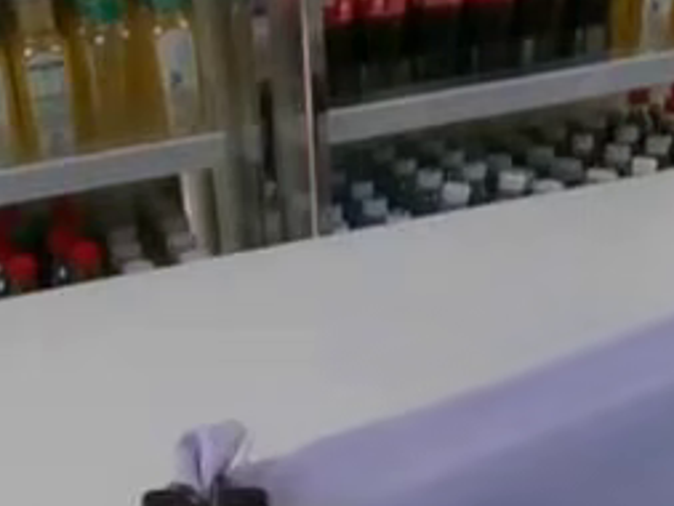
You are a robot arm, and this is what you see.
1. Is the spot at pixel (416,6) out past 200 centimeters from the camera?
No
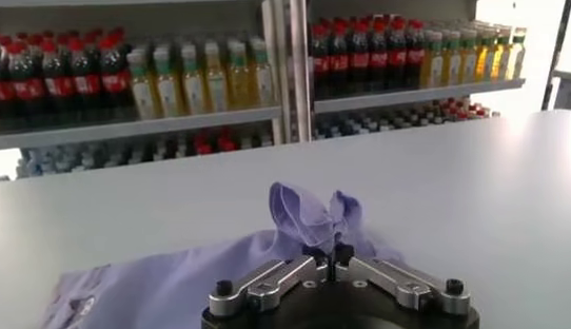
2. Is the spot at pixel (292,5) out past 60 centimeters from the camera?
Yes
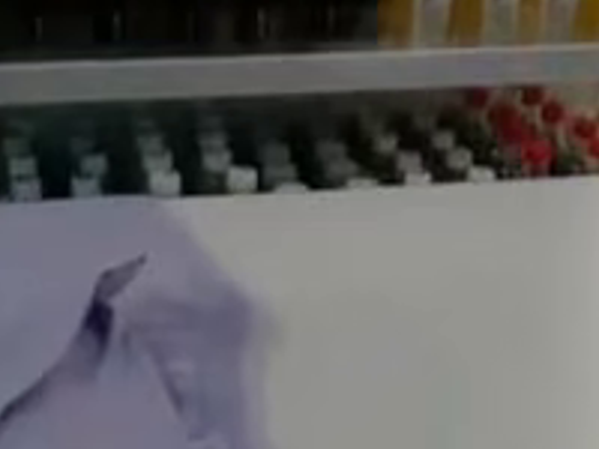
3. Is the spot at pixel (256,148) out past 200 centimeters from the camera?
No
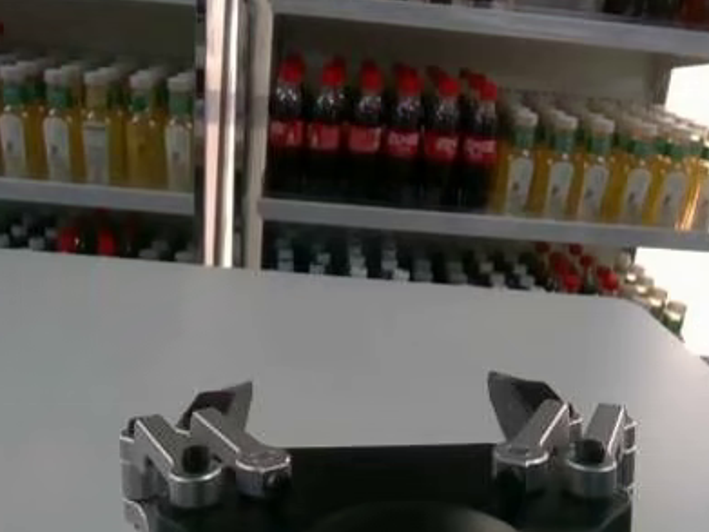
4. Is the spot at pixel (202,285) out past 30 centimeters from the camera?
Yes
